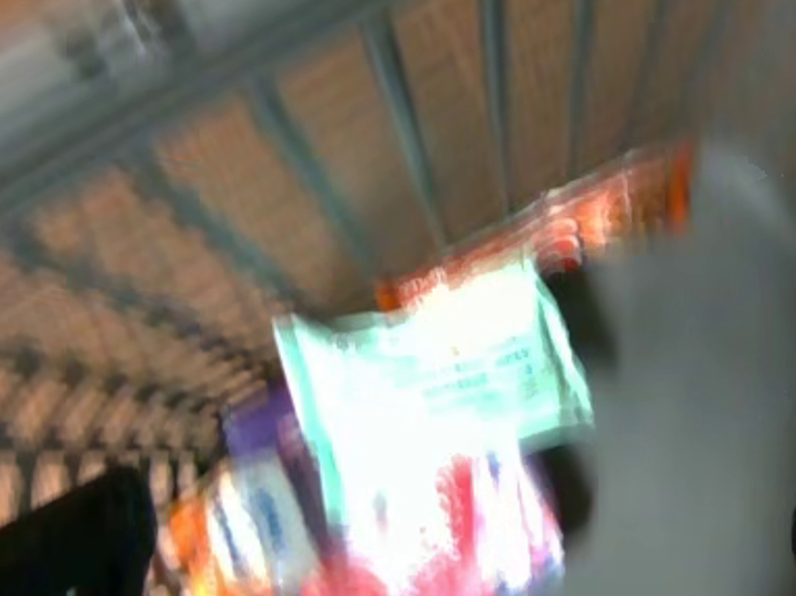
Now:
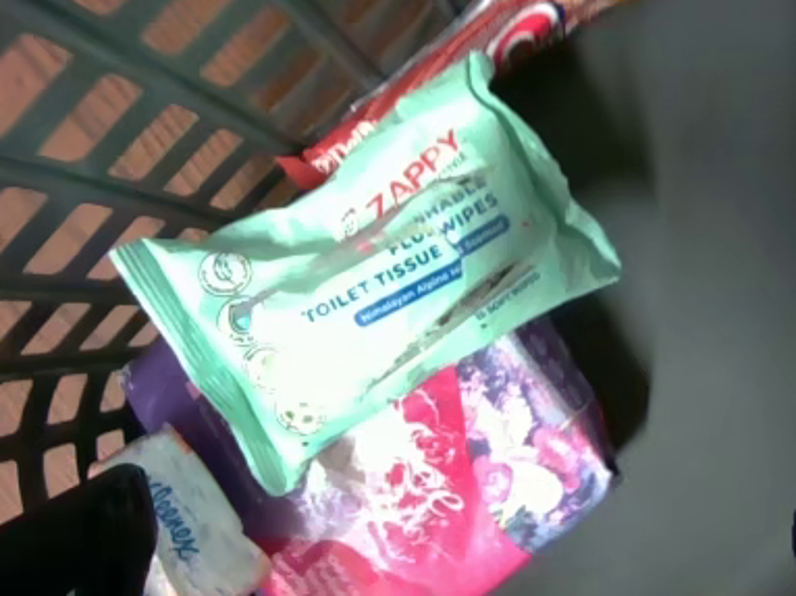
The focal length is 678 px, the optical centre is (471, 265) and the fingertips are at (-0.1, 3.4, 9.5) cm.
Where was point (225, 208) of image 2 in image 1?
[327, 306]
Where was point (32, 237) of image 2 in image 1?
[214, 296]
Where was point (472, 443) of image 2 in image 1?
[475, 515]
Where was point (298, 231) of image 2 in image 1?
[394, 346]
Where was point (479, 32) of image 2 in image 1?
[523, 237]
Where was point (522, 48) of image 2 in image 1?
[553, 261]
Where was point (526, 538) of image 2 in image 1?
[499, 592]
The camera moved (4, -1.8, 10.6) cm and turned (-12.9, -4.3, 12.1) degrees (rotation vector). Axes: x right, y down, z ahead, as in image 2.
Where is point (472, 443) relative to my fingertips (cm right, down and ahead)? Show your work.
In image 1: (475, 515)
Lens distortion: small
Corrected for the turn = (475, 515) rotated by (12.9, 4.3, -12.1) degrees = (559, 343)
Shift in y = 343 - 443 = -100 px
Pixels from centre = 343 - 265 = 78 px
Depth = (focal length * move down - pixels from centre * move ahead) / shift = (678 * (-1.8) - 78 * 10.6) / (-100) = (-1220.4 - 826.8) / (-100) = -2047.2 / (-100) = 20.5 cm
Right of the camera = (x - centre x) * depth / focal length = (472 - 471) * 20.5 / 678 = 0.0 cm
Down from the camera = (y - centre y) * depth / focal length = (443 - 265) * 20.5 / 678 = 5.4 cm
Offset = (right, down, depth) - fingertips = (0.0, 5.4, 20.5) - (-0.1, 3.4, 9.5) = (0.1, 2.0, 11.0) cm
Would closing now pinch that exact spot? no
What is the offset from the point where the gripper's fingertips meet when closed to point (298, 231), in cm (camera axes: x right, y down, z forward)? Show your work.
In image 1: (394, 346)
Lens distortion: small
Corrected for the turn = (394, 346) rotated by (12.9, 4.3, -12.1) degrees = (448, 203)
Shift in x = 448 - 298 = 150 px
Pixels from centre = 448 - 471 = -23 px
Depth = (focal length * move right - pixels from centre * move ahead) / shift = (678 * 4 - (-23) * 10.6) / 150 = (2712 - (-243.8)) / 150 = 2955.8 / 150 = 19.7 cm
Right of the camera = (x - centre x) * depth / focal length = (298 - 471) * 19.7 / 678 = -5.0 cm
Down from the camera = (y - centre y) * depth / focal length = (231 - 265) * 19.7 / 678 = -1.0 cm
Offset = (right, down, depth) - fingertips = (-5.0, -1.0, 19.7) - (-0.1, 3.4, 9.5) = (-4.9, -4.4, 10.2) cm
Would closing now pinch that exact spot? no
